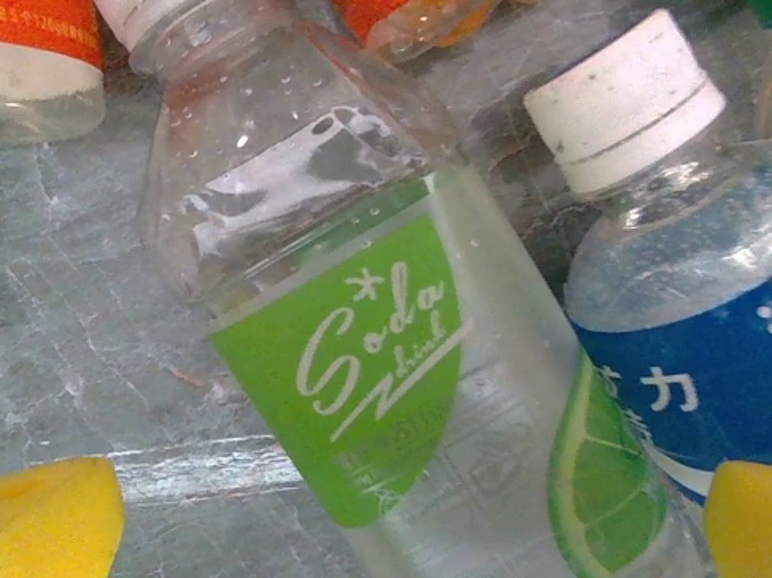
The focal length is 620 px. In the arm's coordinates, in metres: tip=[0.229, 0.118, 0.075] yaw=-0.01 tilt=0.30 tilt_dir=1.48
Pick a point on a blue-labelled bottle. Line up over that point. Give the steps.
Blue-labelled bottle: at (764, 340)
Spot straight below the gripper: (414, 467)
Error right in the image ≈ 0.054 m
Error up in the image ≈ 0.022 m
Image right, in the arm's axes = (cos(yaw), sin(yaw)) = (cos(-0.01), sin(-0.01)) = (1.000, -0.010)
Image up, in the arm's axes = (-sin(yaw), cos(yaw)) = (0.010, 1.000)
Move = error right * image right + error up * image up = 0.054 * (1.000, -0.010) + 0.022 * (0.010, 1.000) = (0.054, 0.021) m
Target = tip + move = (0.229, 0.118) + (0.054, 0.021) = (0.283, 0.139) m
Distance to move = sqrt(0.054^2 + 0.021^2) = 0.058 m
Lined up to begin with (within 0.02 m)? 0.058 >= 0.02, so no
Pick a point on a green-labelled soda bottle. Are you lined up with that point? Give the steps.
Green-labelled soda bottle: at (407, 356)
Spot straight below the gripper: (414, 467)
Error right in the image ≈ -0.001 m
Error up in the image ≈ 0.018 m
Image right, in the arm's axes = (cos(yaw), sin(yaw)) = (cos(-0.01), sin(-0.01)) = (1.000, -0.010)
Image up, in the arm's axes = (-sin(yaw), cos(yaw)) = (0.010, 1.000)
Move = error right * image right + error up * image up = -0.001 * (1.000, -0.010) + 0.018 * (0.010, 1.000) = (-0.001, 0.018) m
Target = tip + move = (0.229, 0.118) + (-0.001, 0.018) = (0.228, 0.136) m
Distance to move = sqrt((-0.001)^2 + 0.018^2) = 0.018 m
Lined up (within 0.02 m)? 0.018 < 0.02, so yes
